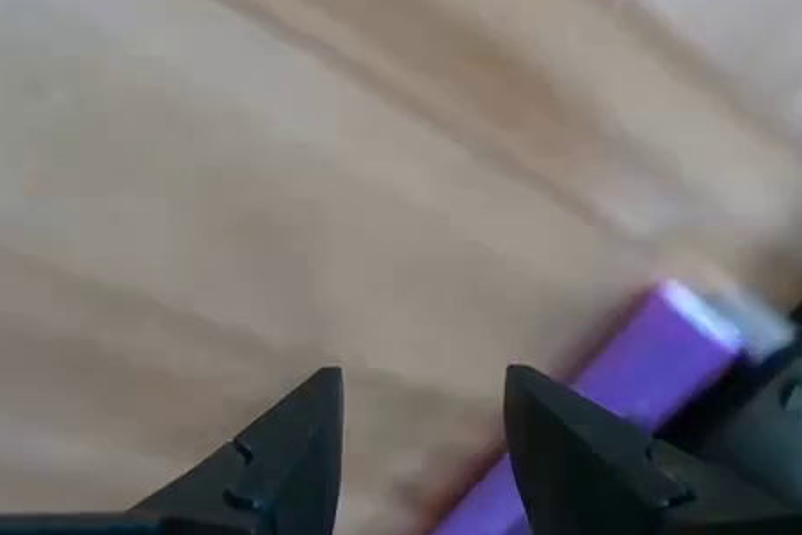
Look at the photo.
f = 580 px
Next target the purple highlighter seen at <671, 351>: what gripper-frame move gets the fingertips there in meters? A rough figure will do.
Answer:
right by 0.05; up by 0.00; forward by 0.01
